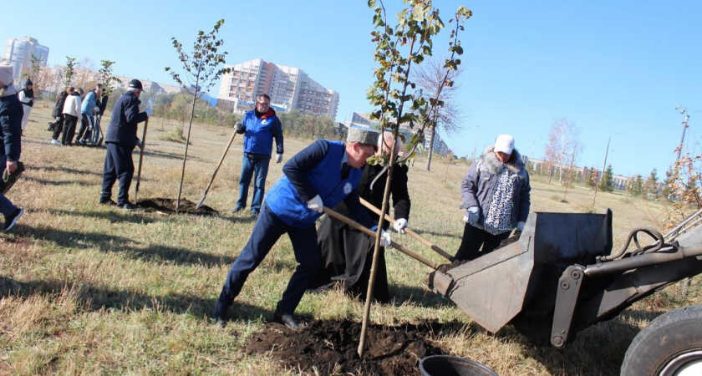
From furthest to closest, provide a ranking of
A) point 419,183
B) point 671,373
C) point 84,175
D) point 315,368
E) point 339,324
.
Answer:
point 419,183 → point 84,175 → point 339,324 → point 315,368 → point 671,373

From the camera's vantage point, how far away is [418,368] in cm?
354

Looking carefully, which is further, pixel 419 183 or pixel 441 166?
pixel 441 166

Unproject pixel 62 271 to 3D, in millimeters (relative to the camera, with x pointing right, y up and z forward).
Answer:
(-2652, -764, 4652)

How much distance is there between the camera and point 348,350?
12.3 feet

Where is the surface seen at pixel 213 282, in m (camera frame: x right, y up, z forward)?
(-1.37, -0.94, 5.04)

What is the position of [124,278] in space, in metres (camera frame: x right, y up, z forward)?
(-2.09, -0.84, 4.68)

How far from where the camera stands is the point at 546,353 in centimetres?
443

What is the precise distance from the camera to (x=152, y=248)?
589 centimetres

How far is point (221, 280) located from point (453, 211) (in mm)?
10329

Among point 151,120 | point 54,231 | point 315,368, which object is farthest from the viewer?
point 151,120

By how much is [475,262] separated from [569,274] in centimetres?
67

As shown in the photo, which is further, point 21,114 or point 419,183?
point 419,183

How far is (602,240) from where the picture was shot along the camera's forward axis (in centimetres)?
406

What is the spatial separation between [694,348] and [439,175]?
31.3 metres

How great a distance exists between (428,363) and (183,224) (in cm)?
492

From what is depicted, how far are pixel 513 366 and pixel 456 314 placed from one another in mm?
1158

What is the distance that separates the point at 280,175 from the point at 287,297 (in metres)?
13.1

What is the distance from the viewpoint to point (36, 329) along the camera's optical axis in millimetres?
3531

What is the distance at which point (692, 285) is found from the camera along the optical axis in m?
7.36

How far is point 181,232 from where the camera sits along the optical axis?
22.2ft

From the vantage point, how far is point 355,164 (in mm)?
3961
